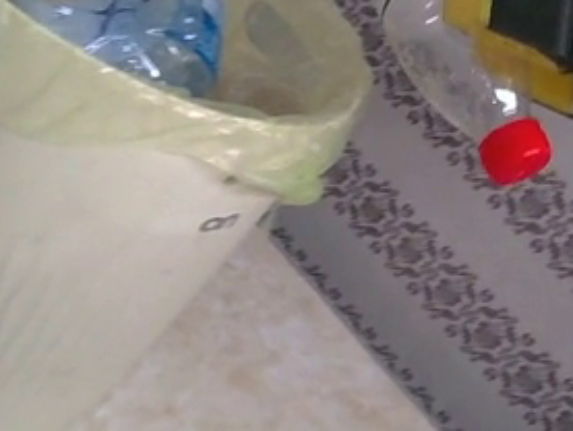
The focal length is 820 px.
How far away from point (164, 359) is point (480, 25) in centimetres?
40.4

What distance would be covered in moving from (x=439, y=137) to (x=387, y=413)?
275mm

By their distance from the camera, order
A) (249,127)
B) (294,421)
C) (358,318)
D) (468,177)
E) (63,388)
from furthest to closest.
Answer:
(358,318) → (468,177) → (294,421) → (63,388) → (249,127)

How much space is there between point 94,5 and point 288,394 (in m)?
0.441

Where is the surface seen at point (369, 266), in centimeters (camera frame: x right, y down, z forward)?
(9.1, 5.5, 87.7)

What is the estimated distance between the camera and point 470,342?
0.821 meters

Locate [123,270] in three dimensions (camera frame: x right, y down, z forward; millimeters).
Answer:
(-79, 27, 406)

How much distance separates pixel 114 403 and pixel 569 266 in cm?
42.9

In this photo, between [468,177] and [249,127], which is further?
[468,177]

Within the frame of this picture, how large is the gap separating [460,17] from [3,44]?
18.7cm

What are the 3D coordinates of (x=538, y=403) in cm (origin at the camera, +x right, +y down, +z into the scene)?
(25.2, 18.7, 78.6)

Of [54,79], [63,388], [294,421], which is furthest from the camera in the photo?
[294,421]

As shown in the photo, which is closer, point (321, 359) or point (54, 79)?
point (54, 79)

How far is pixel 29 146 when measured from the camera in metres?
0.346

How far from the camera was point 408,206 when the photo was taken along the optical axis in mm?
840

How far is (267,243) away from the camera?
0.844m

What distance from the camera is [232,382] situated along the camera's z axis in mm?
672

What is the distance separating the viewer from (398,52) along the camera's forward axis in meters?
0.406

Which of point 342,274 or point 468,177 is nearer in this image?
point 468,177

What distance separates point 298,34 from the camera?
515 mm

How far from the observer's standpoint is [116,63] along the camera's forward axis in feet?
1.140

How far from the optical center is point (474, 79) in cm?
37.4

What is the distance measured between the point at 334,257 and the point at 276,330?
0.174m
